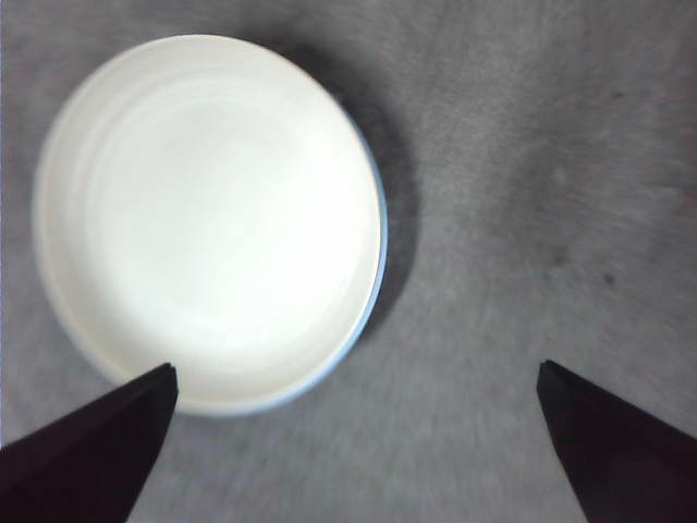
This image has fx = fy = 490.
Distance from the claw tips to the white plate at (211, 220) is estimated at 7.6 in.
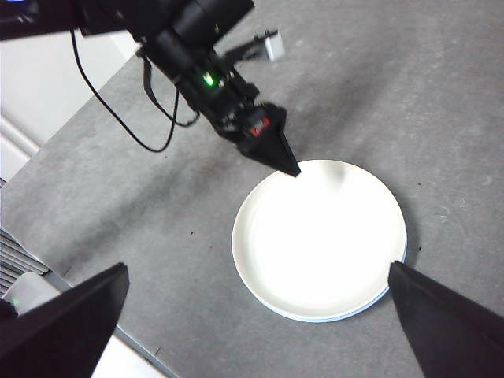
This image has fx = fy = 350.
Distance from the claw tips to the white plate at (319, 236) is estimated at 12.9 in.
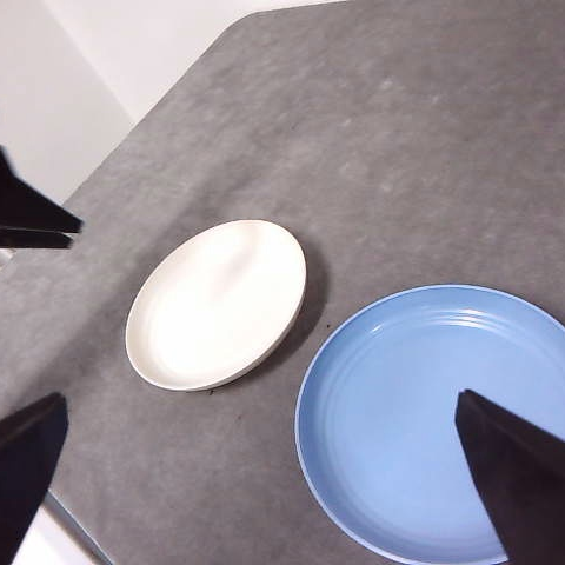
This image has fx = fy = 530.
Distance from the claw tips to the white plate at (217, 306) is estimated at 16.3 in.
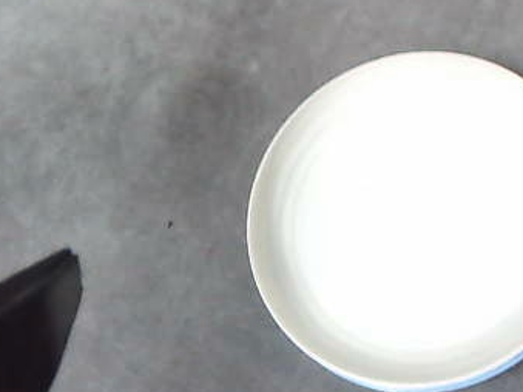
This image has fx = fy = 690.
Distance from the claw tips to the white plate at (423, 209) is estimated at 12.2 in.
